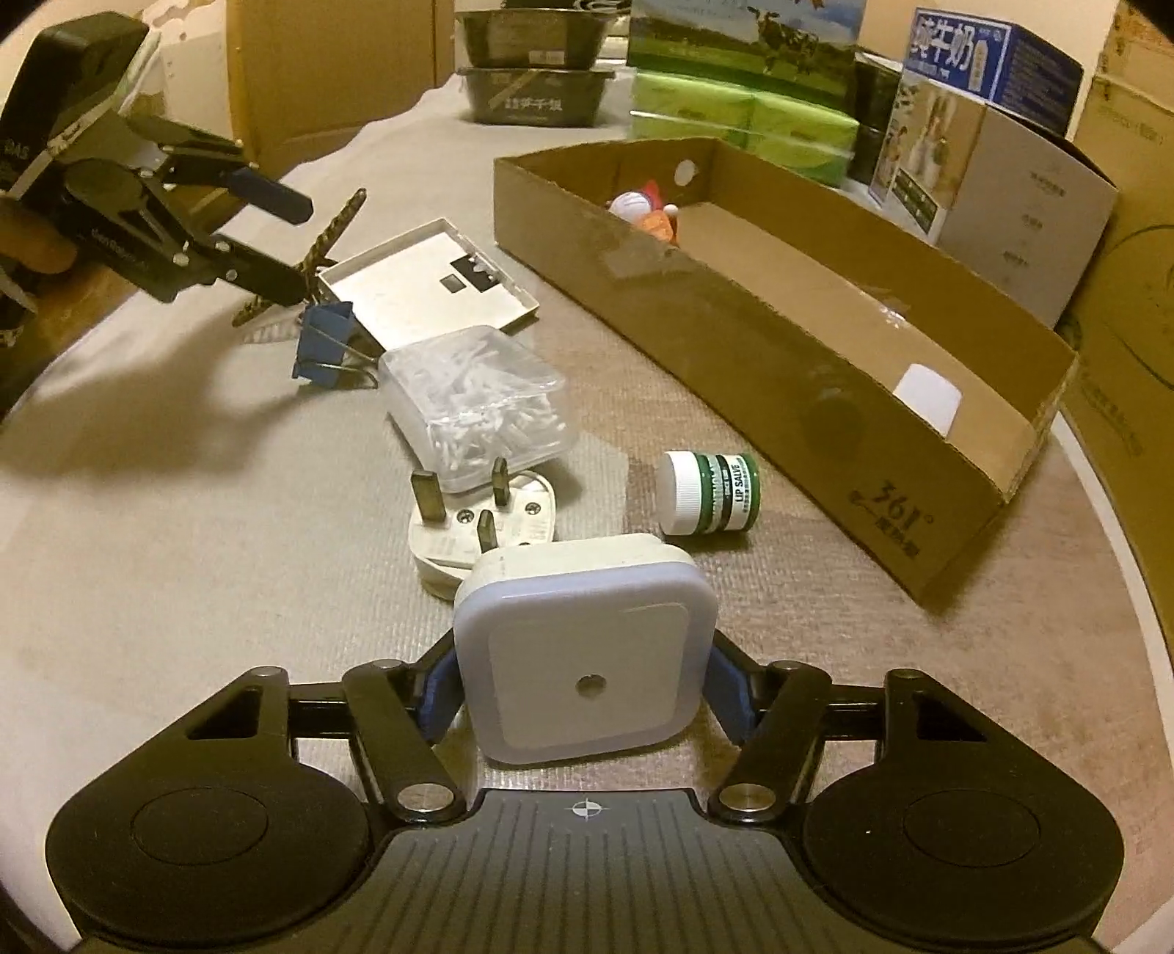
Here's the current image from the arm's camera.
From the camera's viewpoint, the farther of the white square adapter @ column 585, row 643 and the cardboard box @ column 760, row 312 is the cardboard box.
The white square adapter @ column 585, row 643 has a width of 53 mm.
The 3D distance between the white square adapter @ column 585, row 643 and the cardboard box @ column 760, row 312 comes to 148 mm.
